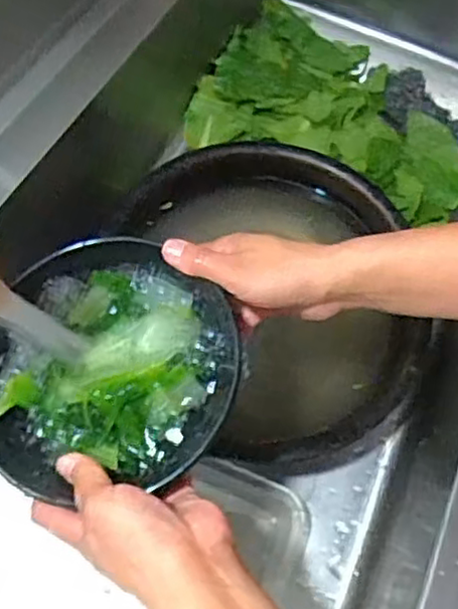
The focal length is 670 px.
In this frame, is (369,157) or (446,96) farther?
(446,96)

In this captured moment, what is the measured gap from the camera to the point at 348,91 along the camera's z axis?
0.920 metres

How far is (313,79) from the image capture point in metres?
0.914

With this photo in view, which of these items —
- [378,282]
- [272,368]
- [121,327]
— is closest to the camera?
[378,282]

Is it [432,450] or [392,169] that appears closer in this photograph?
[432,450]

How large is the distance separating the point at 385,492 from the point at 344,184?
32.9 cm

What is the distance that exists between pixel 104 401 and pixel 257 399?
26.0cm

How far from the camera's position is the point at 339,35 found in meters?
1.005

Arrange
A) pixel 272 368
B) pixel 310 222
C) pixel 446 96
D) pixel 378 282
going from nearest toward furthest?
pixel 378 282 → pixel 272 368 → pixel 310 222 → pixel 446 96

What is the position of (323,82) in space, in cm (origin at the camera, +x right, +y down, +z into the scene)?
(13.6, -31.8, 91.8)

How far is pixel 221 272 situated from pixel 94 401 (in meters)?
0.117

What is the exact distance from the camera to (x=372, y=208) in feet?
2.474

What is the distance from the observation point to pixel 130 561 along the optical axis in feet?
1.281

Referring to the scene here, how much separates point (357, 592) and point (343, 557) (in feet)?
0.101

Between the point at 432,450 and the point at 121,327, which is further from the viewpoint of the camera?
the point at 432,450

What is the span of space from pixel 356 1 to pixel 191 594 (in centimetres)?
90.0

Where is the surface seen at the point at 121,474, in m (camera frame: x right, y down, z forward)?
(-0.067, 0.105, 0.462)

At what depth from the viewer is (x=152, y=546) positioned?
387 millimetres

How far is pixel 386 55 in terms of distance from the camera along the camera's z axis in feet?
3.186

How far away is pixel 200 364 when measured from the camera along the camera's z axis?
0.476 meters

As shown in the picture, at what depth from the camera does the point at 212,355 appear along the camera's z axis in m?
0.479

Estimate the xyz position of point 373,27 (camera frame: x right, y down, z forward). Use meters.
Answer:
(0.228, -0.433, 0.983)

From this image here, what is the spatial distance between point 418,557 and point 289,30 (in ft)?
2.337
